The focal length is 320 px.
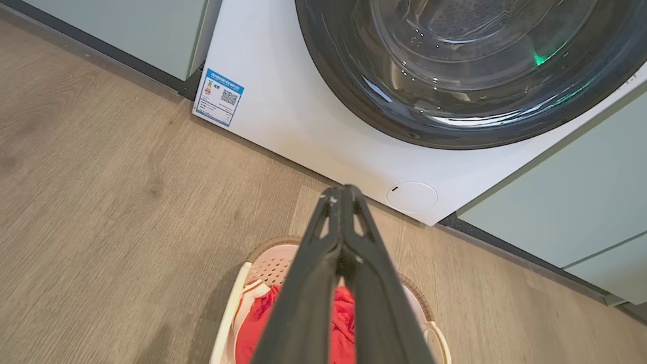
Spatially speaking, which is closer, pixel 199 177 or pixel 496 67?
pixel 496 67

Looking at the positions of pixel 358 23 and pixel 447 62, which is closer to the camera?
pixel 358 23

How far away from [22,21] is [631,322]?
6.337 feet

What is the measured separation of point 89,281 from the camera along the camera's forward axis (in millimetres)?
452

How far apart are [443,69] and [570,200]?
0.465 m

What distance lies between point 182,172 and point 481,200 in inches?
24.61

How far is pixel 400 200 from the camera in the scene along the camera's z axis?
73.5 centimetres

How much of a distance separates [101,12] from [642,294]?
1635 mm

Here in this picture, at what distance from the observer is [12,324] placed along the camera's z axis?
1.289ft

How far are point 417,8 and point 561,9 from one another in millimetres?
196

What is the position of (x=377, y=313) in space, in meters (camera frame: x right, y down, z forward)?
(0.011, 0.027, 0.068)

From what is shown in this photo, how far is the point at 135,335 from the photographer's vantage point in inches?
17.45

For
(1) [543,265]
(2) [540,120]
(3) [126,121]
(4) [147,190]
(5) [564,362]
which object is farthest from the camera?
(1) [543,265]

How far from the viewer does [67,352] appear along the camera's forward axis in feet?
1.320

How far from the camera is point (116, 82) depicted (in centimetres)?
64.0

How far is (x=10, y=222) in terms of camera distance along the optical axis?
44.5 centimetres

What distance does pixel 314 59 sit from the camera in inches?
18.46

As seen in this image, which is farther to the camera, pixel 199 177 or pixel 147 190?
pixel 199 177

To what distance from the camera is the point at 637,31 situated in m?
0.358

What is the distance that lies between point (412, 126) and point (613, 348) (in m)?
1.044

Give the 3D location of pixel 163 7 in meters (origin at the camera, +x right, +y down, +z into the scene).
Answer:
(-0.250, -0.271, 0.492)

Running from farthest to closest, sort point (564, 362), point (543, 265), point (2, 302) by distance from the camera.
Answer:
point (543, 265) → point (564, 362) → point (2, 302)

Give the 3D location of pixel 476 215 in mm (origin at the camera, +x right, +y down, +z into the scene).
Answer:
(369, 80, 755)
